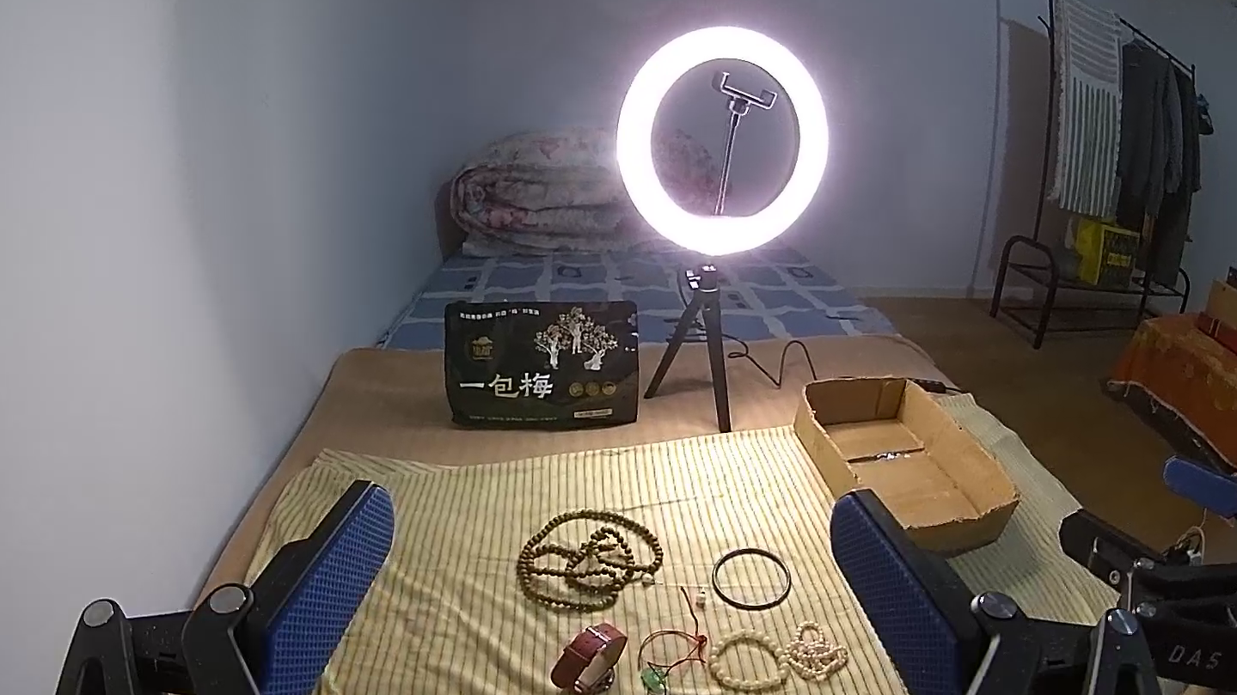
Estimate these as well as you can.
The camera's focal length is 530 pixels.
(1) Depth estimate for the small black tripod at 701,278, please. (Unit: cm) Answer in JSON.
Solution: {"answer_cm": 62.5}
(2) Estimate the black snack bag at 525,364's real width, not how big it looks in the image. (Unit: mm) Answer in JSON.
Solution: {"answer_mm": 154}
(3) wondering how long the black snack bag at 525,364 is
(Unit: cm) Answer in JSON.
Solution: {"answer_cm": 23.5}
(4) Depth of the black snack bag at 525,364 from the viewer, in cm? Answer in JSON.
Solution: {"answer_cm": 63.1}
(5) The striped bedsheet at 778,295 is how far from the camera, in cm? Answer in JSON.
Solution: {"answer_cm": 114.0}
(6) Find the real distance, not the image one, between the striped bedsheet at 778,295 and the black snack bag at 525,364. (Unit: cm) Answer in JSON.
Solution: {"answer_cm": 71.2}
